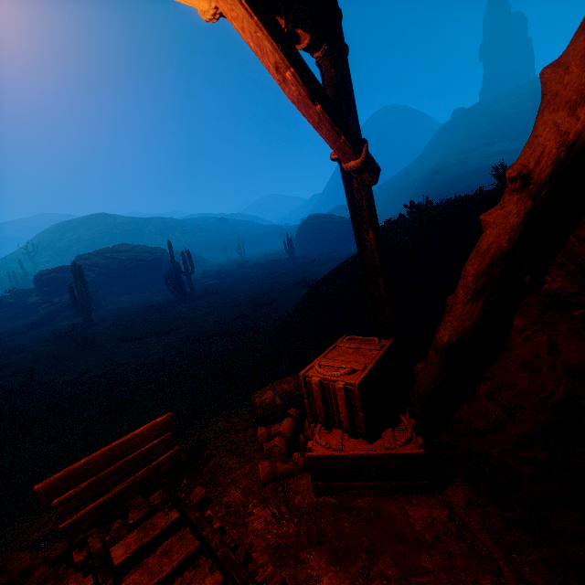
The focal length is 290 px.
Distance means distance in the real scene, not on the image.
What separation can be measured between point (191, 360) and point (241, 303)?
6.70 meters

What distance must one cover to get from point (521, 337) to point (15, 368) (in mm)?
14250

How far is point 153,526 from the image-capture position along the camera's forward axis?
2768 millimetres

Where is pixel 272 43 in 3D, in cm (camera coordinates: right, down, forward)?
(-14, -178, 209)

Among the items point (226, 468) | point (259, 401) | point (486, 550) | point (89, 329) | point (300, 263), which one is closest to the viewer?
point (486, 550)

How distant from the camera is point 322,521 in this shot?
2586 mm

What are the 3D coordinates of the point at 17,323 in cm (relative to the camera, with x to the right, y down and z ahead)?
(-2003, 223, 2133)

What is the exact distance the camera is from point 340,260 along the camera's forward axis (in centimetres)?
2411

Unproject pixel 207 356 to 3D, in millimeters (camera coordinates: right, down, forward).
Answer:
(-2427, 1830, 8305)

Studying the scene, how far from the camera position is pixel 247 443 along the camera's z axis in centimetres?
400

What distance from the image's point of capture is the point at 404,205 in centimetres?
730

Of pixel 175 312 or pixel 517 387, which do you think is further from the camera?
pixel 175 312

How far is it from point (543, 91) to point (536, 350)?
1.90 m

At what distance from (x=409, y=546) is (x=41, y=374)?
11.1 metres

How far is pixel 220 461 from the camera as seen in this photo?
379 cm

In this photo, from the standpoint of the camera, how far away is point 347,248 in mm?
33656

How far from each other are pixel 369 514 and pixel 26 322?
24.5 meters

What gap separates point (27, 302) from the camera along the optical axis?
23797 mm

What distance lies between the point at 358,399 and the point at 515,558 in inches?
57.1

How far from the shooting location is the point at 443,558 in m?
2.15

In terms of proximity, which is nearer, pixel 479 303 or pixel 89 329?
pixel 479 303

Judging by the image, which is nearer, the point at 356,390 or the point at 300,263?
the point at 356,390

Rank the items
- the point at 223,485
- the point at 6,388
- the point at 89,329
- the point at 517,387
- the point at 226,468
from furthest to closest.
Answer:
the point at 89,329
the point at 6,388
the point at 226,468
the point at 223,485
the point at 517,387
